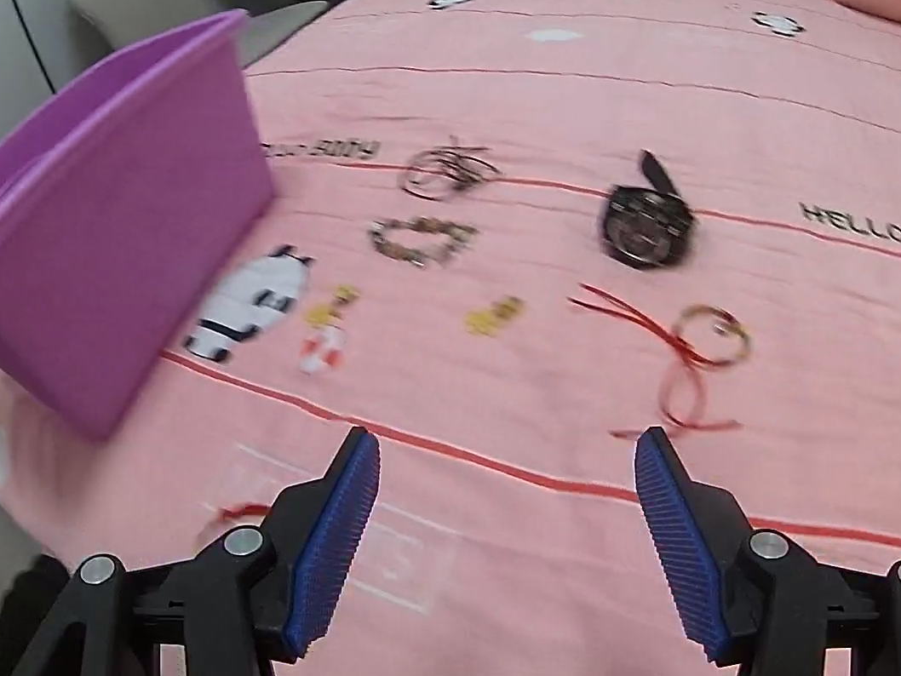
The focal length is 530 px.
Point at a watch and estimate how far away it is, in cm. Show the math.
Pixel: (645, 224)
Edges: (611, 189), (689, 251)
Apparent size = √((689 - 611)² + (251 - 189)²) = 100 px
Physical size ≈ 7.0 cm
Depth = focal length × physical size / apparent size = 530 × 7.0 / 100 = 37.1 cm
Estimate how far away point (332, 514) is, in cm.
8.7
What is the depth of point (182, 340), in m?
0.35
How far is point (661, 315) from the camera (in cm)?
32.0
